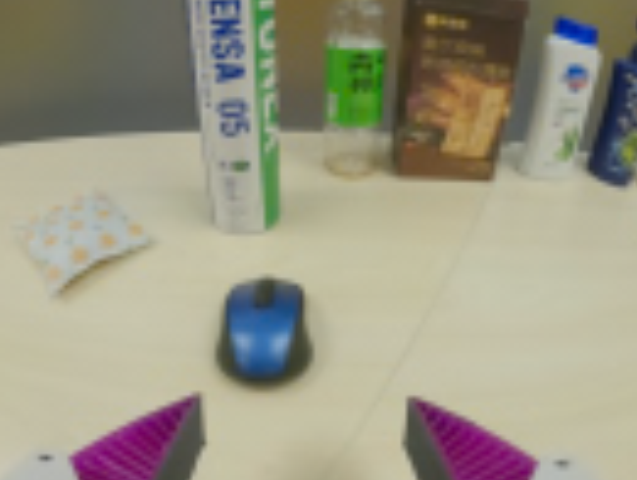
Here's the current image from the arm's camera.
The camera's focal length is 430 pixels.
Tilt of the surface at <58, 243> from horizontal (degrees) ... 5
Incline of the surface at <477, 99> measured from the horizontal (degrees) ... 90
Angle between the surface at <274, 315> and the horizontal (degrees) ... 5
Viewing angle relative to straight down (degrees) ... 51
